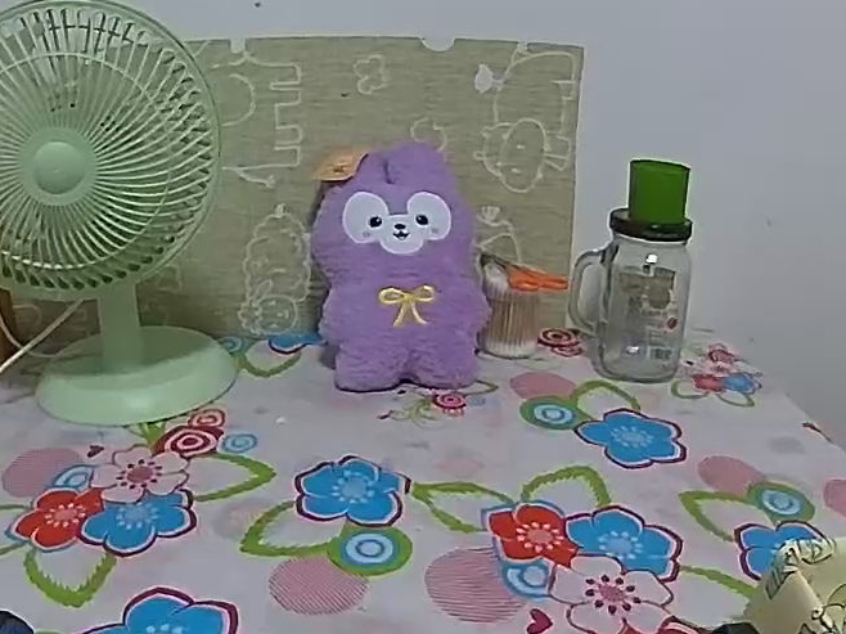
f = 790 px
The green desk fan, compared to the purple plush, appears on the left side in the image.
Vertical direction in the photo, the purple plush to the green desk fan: up.
